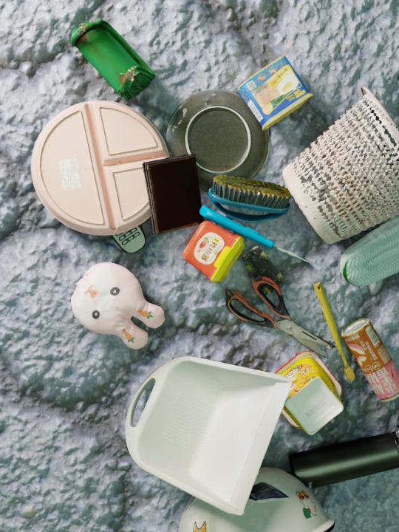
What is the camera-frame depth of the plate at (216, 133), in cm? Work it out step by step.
Edge pixels: (184, 100), (254, 178)
Physical span across the view: about 18.0 cm
Span in the image = sqrt((254 - 184)^2 + (178 - 100)^2) = 105 px
Focal length: about 680 px
Distance = focal length * physical span / span in the image = 680 * 18.0 / 105 = 116.6 cm
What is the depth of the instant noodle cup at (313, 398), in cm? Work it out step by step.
Edge pixels: (283, 365), (329, 421)
Physical span across the view: about 12.6 cm
Span in the image = sqrt((329 - 283)^2 + (421 - 365)^2) = 72 px
Distance = focal length * physical span / span in the image = 680 * 12.6 / 72 = 119.0 cm
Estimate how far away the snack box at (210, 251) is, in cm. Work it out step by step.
Edge pixels: (238, 235), (209, 280)
Physical span across the view: about 9.2 cm
Span in the image = sqrt((238 - 209)^2 + (280 - 235)^2) = 54 px
Distance = focal length * physical span / span in the image = 680 * 9.2 / 54 = 115.9 cm
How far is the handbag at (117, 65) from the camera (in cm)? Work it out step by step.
Edge pixels: (81, 23), (143, 89)
Physical span across the view: about 14.6 cm
Span in the image = sqrt((143 - 81)^2 + (89 - 23)^2) = 91 px
Distance = focal length * physical span / span in the image = 680 * 14.6 / 91 = 109.1 cm
